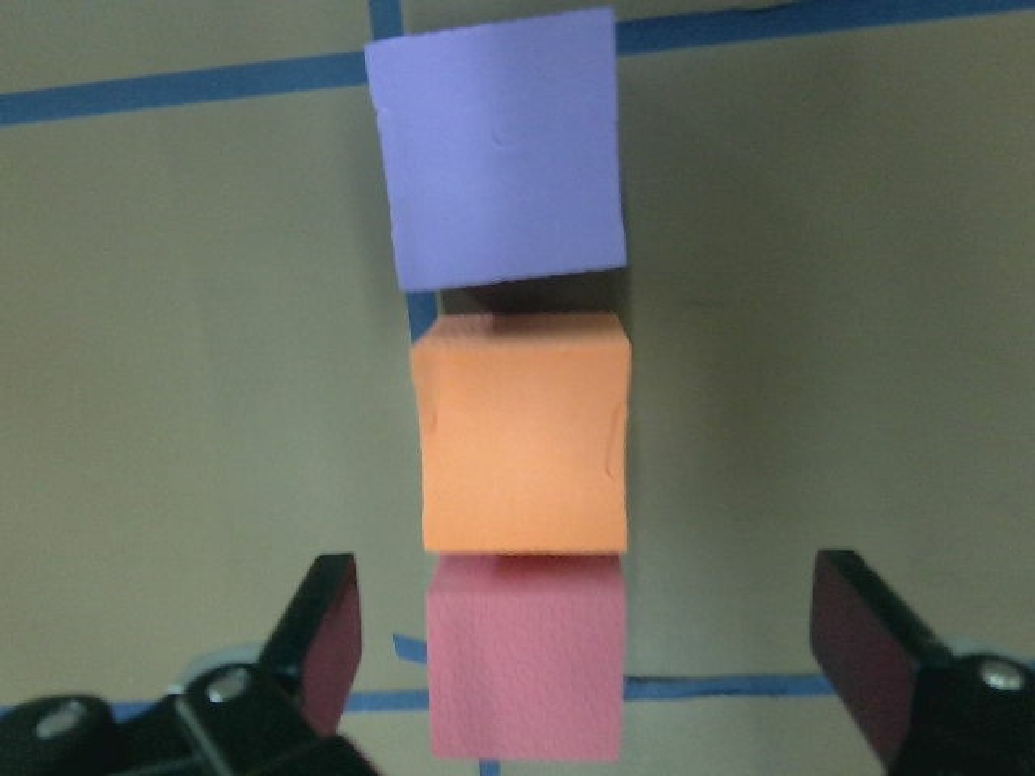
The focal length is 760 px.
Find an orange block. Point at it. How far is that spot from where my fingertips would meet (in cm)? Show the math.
Where the fingertips would meet: pixel (585, 569), depth ≈ 15.9 cm
Orange block: pixel (523, 395), depth ≈ 20.4 cm
Forward = object depth − fingertip depth = 20.4 − 15.9 = 4.5 cm
Right of the fingertips ≈ -1.3 cm
Down from the fingertips ≈ -3.6 cm
Straight-line distance = √(forward² + right² + down²) = √(4.5² + (-1.3)² + (-3.6)²) = 5.9 cm
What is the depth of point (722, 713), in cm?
29.3
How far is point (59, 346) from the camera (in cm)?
26.5
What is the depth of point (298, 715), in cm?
9.5
